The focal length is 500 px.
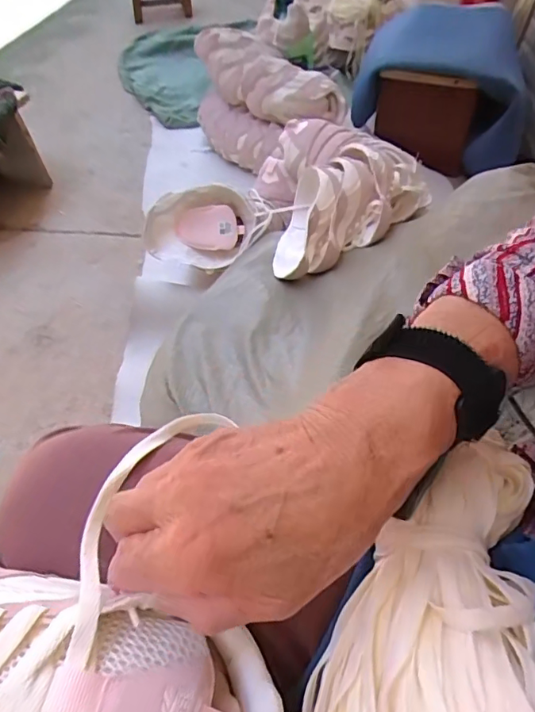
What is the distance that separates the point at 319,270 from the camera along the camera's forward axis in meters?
0.813

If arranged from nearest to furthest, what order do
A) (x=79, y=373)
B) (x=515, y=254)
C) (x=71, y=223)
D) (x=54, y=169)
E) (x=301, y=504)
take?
(x=301, y=504), (x=515, y=254), (x=79, y=373), (x=71, y=223), (x=54, y=169)

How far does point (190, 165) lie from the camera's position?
151.7 centimetres

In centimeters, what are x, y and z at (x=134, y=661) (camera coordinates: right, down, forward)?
(-5.3, 12.2, 20.0)

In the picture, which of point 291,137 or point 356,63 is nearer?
point 291,137

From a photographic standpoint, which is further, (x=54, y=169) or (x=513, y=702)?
(x=54, y=169)

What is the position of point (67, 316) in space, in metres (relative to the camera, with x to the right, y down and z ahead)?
(-0.412, -0.081, 1.029)

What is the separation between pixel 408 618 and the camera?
0.729 ft

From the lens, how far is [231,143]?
4.740 ft

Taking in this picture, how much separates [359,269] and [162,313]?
1.295ft

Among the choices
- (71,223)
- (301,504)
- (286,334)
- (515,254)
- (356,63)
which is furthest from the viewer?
(356,63)

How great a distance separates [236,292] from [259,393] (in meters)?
0.208

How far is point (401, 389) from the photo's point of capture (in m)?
0.203

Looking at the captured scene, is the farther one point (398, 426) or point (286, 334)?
point (286, 334)

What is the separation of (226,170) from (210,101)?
0.631 ft

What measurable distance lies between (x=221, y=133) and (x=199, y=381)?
3.425 feet

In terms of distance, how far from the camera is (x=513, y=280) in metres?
0.234

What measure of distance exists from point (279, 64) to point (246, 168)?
0.282 meters

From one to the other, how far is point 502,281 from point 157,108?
1.790 m

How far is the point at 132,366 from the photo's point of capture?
928 millimetres

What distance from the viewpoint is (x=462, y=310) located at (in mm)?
234

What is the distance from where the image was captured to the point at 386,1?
203.7 cm

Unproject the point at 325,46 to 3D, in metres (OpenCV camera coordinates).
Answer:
(0.235, -1.248, 2.015)
